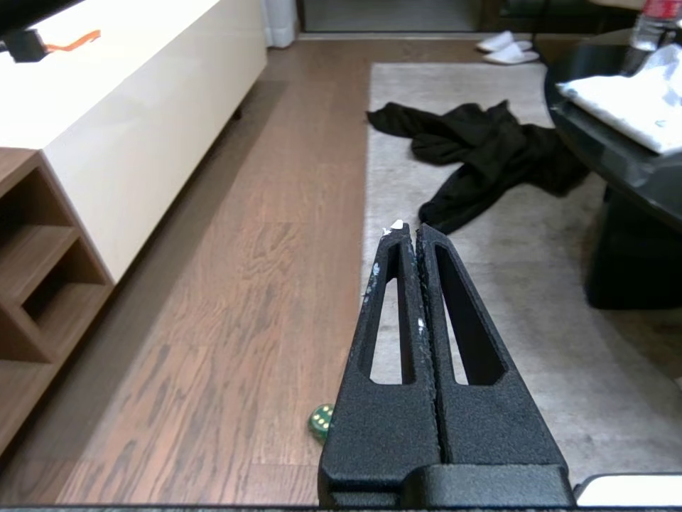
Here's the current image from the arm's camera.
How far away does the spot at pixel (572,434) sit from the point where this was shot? Around 0.737 m.
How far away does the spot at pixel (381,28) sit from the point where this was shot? Around 2.440 m.
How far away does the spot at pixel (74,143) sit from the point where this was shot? Around 0.767 m.
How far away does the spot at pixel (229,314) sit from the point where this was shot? Around 0.997 m.
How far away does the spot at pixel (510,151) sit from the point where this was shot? Around 1.247 m.
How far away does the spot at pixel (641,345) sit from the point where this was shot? Around 0.852 m.
